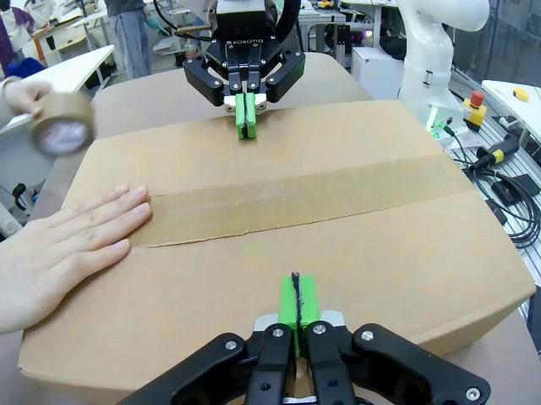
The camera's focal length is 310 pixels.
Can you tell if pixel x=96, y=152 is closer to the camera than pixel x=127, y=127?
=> yes
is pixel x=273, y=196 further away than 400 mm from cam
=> no
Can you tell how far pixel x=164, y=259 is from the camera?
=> The estimated depth of pixel x=164, y=259 from the camera is 186 mm.
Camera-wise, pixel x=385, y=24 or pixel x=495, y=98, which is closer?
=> Between pixel x=385, y=24 and pixel x=495, y=98, the lens is nearest to pixel x=495, y=98.
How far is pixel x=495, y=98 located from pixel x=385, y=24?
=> The distance from pixel x=495, y=98 to pixel x=385, y=24 is 1840 mm.
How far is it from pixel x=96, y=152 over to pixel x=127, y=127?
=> The distance from pixel x=96, y=152 to pixel x=127, y=127 is 262 mm.
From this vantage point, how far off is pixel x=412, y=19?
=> The picture puts pixel x=412, y=19 at a depth of 514 mm.
